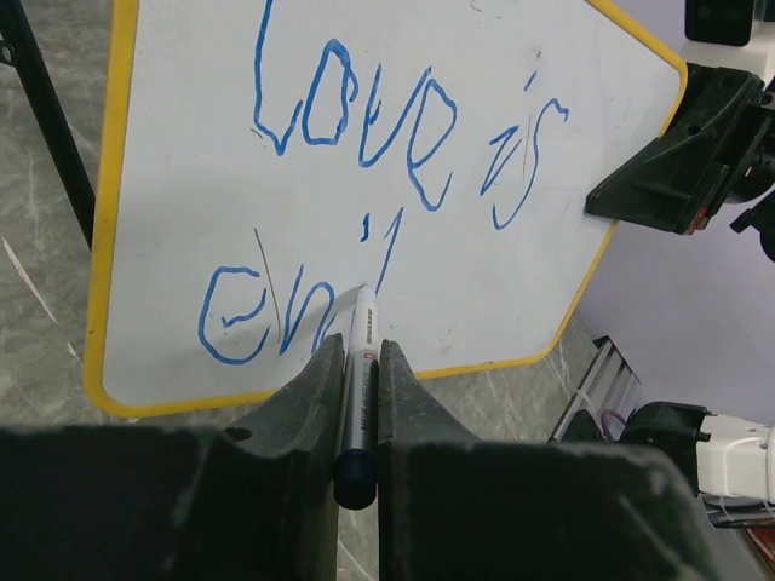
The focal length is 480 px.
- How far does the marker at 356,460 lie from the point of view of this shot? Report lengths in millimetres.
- 93 millimetres
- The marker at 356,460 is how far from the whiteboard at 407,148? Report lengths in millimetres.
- 124 millimetres
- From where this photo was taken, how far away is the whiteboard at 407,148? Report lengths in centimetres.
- 17.9 centimetres
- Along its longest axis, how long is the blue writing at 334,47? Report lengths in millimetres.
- 31 millimetres
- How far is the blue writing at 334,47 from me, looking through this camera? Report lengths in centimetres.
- 14.5 centimetres
